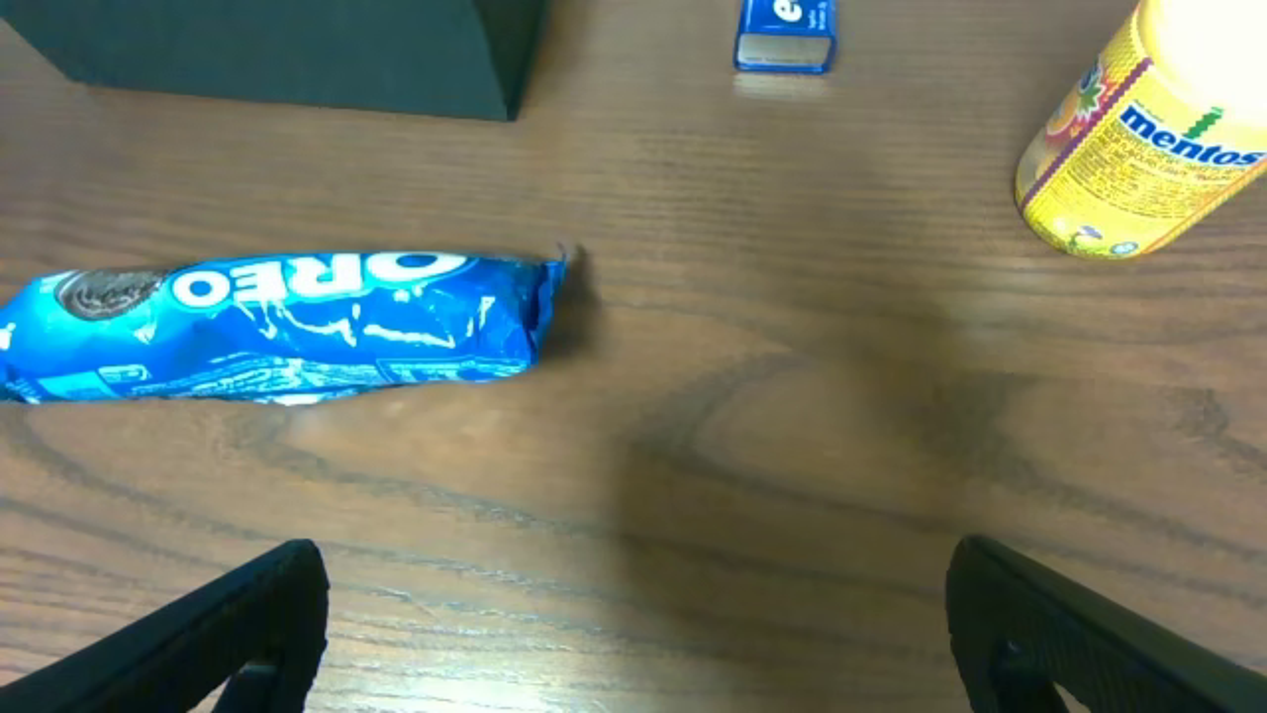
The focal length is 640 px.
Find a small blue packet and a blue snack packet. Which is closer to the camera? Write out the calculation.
Small blue packet: at (784, 42), depth ≈ 25.1 cm
Blue snack packet: at (313, 327), depth ≈ 18.3 cm
Compare the depths: 18.3 < 25.1
Closer: blue snack packet
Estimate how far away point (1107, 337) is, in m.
0.22
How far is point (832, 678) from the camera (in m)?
0.18
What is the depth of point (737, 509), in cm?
20.0
